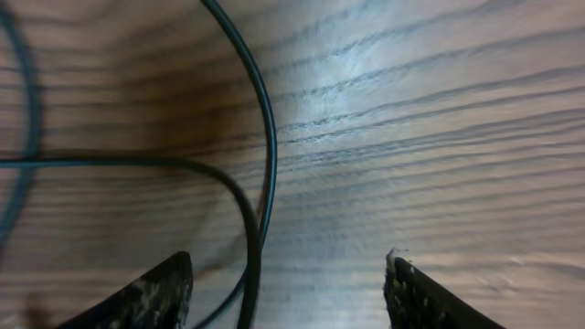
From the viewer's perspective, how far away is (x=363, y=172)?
0.125 meters

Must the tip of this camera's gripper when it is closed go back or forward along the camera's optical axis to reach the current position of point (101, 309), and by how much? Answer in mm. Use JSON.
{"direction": "back", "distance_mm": 37}

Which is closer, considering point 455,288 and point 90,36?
point 90,36

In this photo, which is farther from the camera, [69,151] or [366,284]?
[366,284]

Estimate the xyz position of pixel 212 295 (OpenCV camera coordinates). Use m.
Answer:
(-0.036, 0.059, 0.133)

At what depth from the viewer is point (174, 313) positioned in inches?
3.24

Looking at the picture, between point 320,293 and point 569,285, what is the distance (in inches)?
5.04

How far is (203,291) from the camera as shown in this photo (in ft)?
0.434

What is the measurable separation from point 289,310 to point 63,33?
143mm

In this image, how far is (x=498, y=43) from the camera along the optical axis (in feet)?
0.381

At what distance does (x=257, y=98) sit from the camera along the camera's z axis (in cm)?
11.3

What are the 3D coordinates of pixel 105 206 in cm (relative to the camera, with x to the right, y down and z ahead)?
(-7.6, 1.7, 11.9)

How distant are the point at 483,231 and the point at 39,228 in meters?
0.192

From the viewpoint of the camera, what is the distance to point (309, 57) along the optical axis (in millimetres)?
111

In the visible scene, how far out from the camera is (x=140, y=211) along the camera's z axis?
120mm

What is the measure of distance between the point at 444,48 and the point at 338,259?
0.098 m

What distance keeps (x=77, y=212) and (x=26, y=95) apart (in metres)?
0.047

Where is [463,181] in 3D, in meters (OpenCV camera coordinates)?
(0.075, 0.007, 0.130)

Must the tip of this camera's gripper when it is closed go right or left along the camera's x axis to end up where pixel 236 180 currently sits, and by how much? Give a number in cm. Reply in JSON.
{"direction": "left", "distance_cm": 2.2}

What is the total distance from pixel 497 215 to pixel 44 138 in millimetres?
192

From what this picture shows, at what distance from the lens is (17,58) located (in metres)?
0.103

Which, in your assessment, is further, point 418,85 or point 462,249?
point 462,249

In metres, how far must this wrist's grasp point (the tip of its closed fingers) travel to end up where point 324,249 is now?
0.040

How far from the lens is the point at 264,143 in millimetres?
118

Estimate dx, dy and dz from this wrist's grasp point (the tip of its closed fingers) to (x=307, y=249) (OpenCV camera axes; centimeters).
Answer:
(0.7, 0.4, 3.6)
